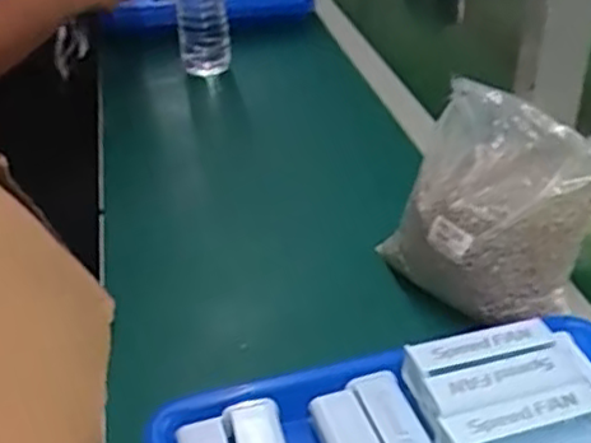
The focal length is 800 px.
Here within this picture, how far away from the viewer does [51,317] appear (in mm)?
668

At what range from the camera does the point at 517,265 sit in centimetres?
58.3

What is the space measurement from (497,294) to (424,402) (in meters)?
0.13

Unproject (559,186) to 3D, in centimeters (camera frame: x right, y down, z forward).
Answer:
(19.1, -2.5, 57.1)

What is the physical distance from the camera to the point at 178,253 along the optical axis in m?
0.91

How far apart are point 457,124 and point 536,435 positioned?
0.27m

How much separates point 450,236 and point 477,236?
0.066 feet

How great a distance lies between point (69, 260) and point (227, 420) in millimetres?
197

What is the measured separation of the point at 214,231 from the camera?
92.5cm

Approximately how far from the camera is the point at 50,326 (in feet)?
2.21

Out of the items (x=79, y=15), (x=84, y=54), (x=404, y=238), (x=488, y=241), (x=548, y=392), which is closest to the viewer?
(x=548, y=392)

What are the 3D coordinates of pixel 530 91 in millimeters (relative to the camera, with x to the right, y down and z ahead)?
(185, -103, 624)

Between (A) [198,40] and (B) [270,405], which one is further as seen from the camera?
(A) [198,40]

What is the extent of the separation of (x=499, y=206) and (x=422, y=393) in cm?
16.2

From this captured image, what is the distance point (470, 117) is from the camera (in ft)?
2.10

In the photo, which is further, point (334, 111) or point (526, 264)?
point (334, 111)

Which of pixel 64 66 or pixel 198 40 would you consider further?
pixel 64 66

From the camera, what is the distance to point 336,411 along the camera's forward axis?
539 mm

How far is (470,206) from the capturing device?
0.58 metres

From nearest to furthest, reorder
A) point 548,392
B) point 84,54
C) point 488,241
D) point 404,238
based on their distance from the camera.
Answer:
1. point 548,392
2. point 488,241
3. point 404,238
4. point 84,54

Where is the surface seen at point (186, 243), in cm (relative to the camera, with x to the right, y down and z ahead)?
(-12.3, 2.5, 91.0)

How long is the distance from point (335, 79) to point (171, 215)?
12.97 inches

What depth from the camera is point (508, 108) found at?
0.61 m
